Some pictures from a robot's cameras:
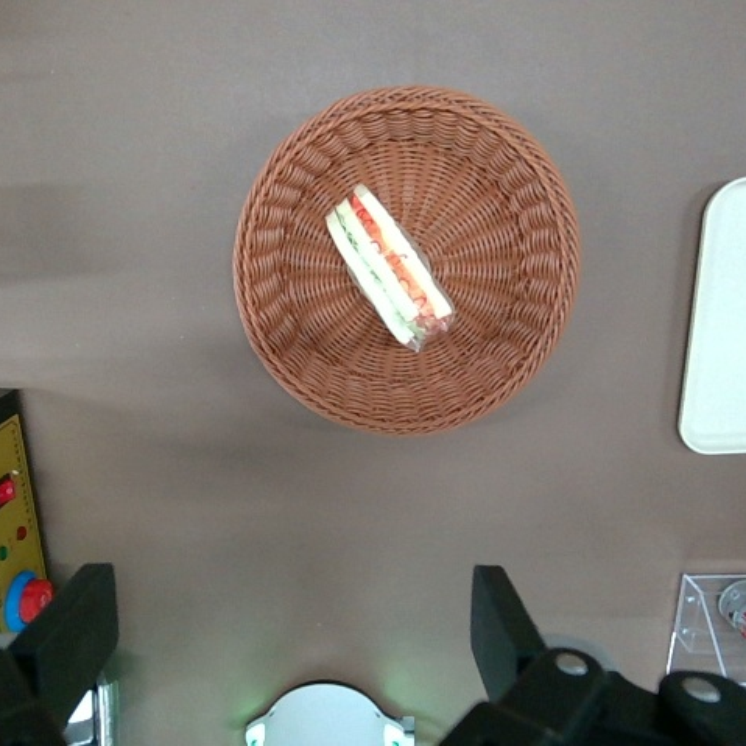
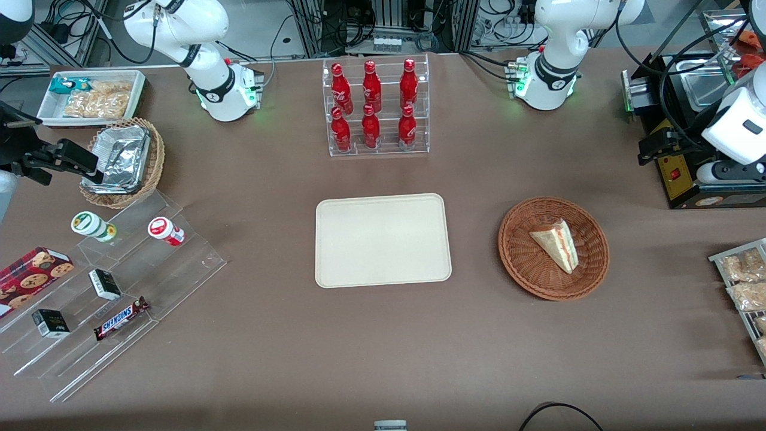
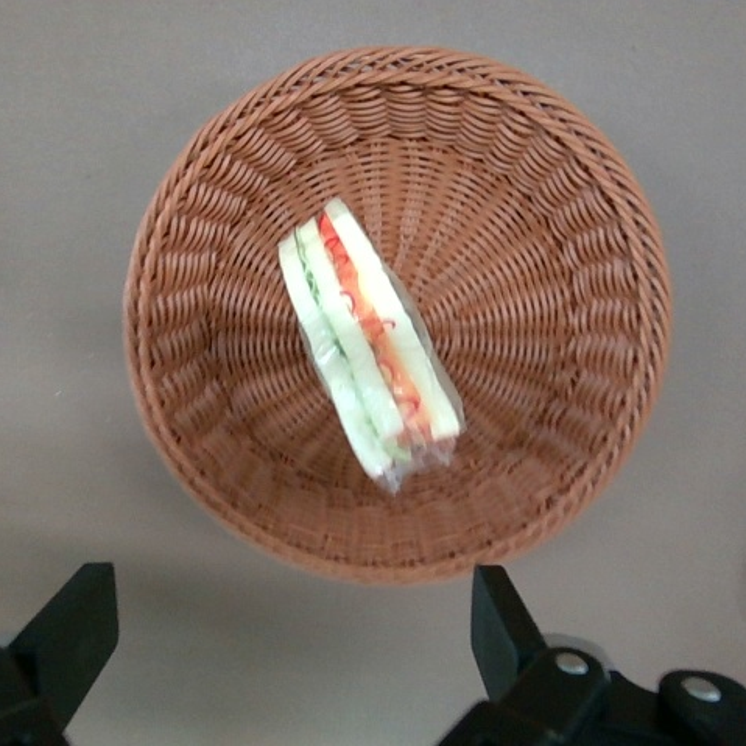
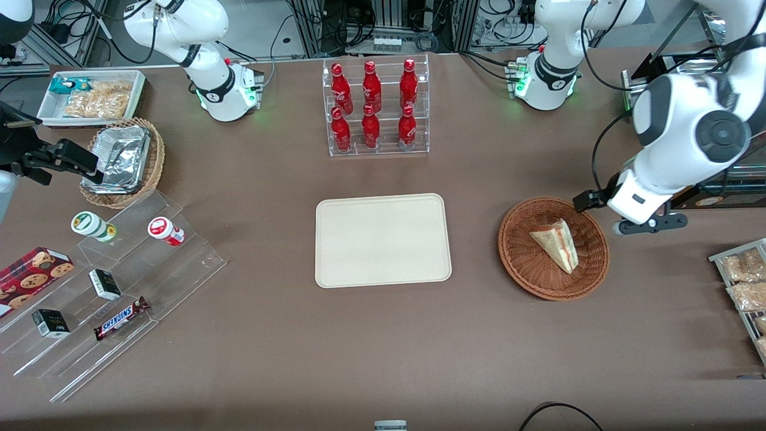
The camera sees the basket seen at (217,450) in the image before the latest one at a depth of 36.8 centimeters.
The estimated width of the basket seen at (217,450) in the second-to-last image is 28.7 centimeters.
